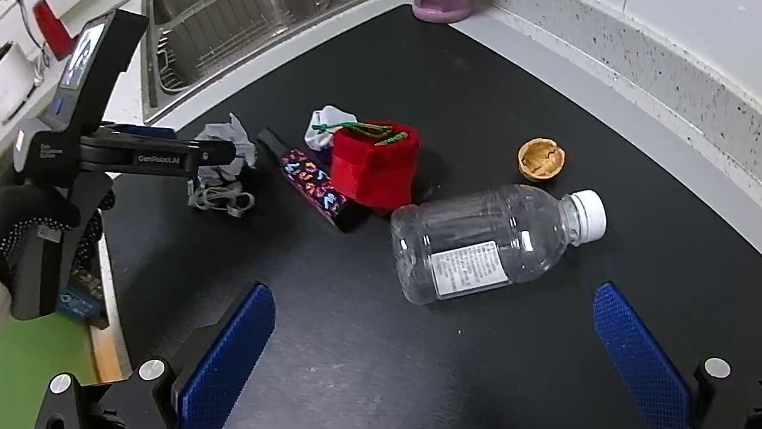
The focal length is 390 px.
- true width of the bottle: 56 mm
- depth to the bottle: 209 mm
